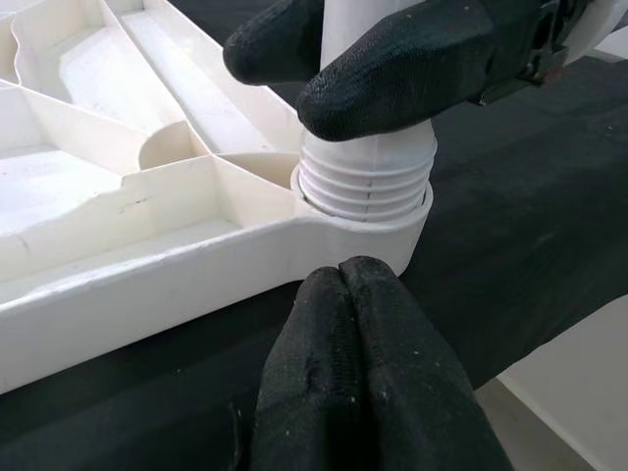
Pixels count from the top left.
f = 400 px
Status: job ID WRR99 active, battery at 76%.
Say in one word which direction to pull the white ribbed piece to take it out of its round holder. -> Up
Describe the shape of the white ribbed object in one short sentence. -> It is a round cylinder with raised rings around its lower part.
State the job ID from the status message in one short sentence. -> The job ID is WRR99.
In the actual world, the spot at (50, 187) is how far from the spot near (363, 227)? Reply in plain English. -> Straight-line distance, the spot at (50, 187) to the spot near (363, 227): 17 centimetres.
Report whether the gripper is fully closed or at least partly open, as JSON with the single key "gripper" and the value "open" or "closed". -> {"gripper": "open"}
